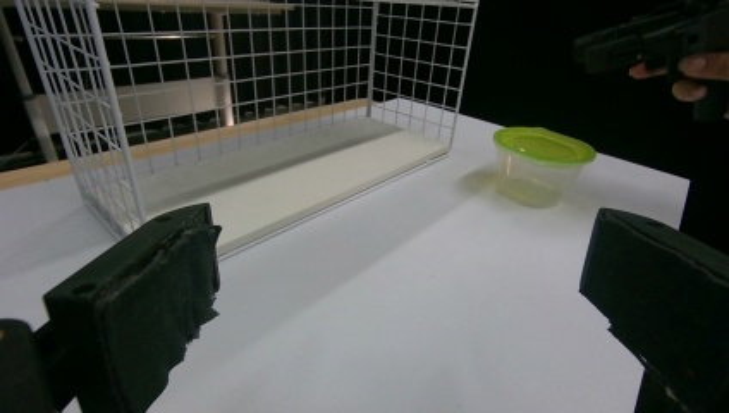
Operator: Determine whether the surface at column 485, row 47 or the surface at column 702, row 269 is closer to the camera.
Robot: the surface at column 702, row 269
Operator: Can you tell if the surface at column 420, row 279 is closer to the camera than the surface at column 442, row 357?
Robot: no
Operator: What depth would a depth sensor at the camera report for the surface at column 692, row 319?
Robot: 2.5 inches
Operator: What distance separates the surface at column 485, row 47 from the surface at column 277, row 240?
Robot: 27.2 inches
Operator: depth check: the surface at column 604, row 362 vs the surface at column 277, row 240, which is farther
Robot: the surface at column 277, row 240
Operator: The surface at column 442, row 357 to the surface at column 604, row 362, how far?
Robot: 4.1 inches
